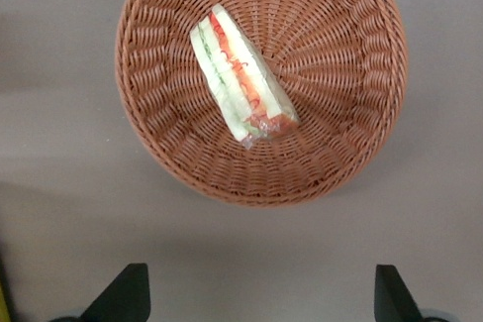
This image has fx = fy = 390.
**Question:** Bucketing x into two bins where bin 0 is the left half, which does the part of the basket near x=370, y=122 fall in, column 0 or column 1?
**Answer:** Column 1

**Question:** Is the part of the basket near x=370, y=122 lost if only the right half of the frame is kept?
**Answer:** No

